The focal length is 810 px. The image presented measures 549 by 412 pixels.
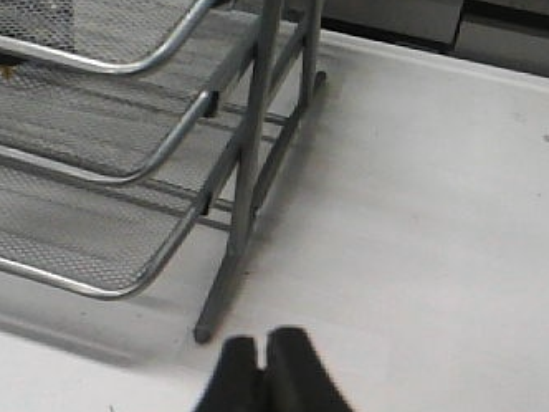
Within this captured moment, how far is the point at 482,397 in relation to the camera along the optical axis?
16.50 inches

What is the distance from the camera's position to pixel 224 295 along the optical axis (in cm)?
44.2

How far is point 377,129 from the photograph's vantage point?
0.593m

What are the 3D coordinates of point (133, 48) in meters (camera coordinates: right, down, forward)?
(-0.058, -0.064, 0.330)

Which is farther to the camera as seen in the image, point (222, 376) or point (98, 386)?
point (98, 386)

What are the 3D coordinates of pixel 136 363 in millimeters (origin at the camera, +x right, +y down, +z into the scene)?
(-69, 79, 412)

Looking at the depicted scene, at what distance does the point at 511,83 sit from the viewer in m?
0.661

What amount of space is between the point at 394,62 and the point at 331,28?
0.230ft

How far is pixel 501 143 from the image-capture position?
59.5 cm

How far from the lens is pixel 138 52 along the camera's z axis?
32.7 cm

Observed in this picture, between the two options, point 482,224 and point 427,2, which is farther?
point 427,2

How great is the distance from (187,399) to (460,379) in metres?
0.140

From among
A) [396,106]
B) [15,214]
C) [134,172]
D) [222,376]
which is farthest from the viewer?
[396,106]

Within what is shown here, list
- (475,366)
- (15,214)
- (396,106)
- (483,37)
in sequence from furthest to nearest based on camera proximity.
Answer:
(483,37) → (396,106) → (15,214) → (475,366)

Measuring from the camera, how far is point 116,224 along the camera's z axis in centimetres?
47.8

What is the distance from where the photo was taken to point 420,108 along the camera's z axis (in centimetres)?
62.1

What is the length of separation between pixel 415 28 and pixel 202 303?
0.347 m

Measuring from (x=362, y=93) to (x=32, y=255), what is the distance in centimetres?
29.4

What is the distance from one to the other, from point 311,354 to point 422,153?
0.488 m

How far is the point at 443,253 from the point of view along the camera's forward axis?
500mm

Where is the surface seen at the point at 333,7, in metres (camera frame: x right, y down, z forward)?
(0.050, -0.170, 0.691)

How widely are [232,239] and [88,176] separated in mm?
120

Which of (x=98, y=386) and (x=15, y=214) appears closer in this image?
(x=98, y=386)
